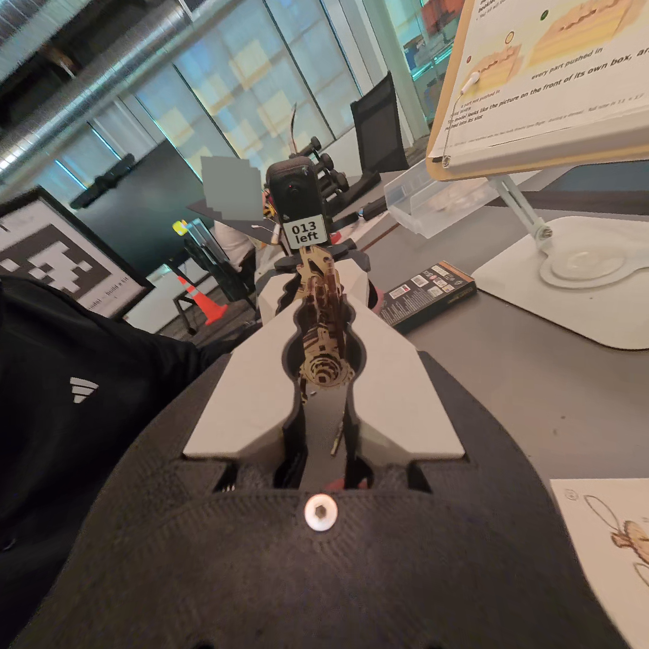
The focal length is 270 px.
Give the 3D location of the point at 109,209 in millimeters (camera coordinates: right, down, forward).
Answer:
(-2489, -1335, 3150)

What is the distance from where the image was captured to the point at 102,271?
26.98 inches

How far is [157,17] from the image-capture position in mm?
3066

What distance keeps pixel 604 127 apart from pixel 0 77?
406.4 centimetres

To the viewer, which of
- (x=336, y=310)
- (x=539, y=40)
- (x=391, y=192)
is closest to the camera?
(x=336, y=310)

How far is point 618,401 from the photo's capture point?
218 mm

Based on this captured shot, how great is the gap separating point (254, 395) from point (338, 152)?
5469 mm

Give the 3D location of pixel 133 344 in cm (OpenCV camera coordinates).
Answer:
(-26.2, 2.8, 37.3)

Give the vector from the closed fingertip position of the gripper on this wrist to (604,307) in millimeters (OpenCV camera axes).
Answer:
(281, -3, 122)

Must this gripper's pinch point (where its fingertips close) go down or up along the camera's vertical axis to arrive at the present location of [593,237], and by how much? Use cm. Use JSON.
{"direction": "up", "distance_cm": 9.3}

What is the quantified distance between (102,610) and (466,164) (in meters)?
0.379

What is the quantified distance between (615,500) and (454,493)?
0.204 metres

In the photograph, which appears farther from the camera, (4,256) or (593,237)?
(4,256)

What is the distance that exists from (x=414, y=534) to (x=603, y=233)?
46.4cm

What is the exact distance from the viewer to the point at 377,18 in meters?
3.824

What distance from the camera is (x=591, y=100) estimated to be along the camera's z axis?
0.203 m

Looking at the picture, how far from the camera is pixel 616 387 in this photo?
0.225 metres

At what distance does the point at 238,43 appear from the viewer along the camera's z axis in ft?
12.752

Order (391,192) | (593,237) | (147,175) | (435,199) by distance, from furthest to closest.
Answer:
1. (147,175)
2. (391,192)
3. (435,199)
4. (593,237)

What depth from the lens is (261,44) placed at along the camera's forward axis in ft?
12.946

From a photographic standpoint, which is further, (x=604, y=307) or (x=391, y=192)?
(x=391, y=192)

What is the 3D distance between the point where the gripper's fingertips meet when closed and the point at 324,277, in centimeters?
1.2

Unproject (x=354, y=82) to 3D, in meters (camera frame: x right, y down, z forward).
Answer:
(0.480, -3.879, 4.367)

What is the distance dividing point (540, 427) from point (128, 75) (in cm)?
506.3

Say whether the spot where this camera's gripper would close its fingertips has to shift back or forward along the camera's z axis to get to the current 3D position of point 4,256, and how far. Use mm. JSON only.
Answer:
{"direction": "forward", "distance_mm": 409}

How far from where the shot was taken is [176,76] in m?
3.889

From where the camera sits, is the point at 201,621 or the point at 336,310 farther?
the point at 336,310
